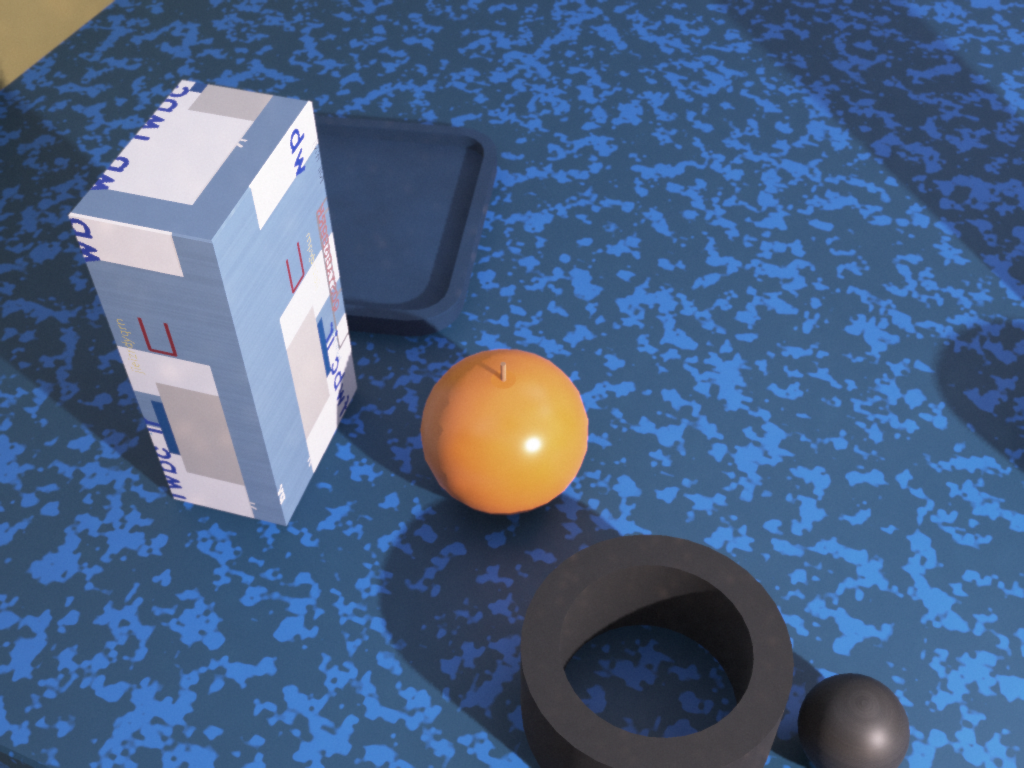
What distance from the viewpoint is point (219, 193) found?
446 millimetres

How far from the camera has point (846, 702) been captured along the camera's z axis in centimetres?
45.1

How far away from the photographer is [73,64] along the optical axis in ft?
2.717

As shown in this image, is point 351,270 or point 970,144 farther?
point 970,144

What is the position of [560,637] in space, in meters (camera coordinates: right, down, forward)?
(0.019, 0.101, 0.469)

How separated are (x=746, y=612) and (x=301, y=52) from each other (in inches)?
21.57

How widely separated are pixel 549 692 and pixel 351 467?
18.2cm

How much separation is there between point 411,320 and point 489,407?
0.135 meters

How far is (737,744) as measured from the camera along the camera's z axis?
0.434 meters

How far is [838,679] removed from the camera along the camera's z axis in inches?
18.21

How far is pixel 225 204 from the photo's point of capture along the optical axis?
17.37 inches

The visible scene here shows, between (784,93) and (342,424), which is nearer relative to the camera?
(342,424)

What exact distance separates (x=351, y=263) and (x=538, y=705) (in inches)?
12.63

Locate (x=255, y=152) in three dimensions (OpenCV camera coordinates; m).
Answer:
(-0.101, -0.091, 0.463)

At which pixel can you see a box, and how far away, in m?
(225, 294), 0.447 m

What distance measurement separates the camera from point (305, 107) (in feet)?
1.586

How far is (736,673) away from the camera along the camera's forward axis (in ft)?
1.615

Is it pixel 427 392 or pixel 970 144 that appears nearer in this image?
pixel 427 392
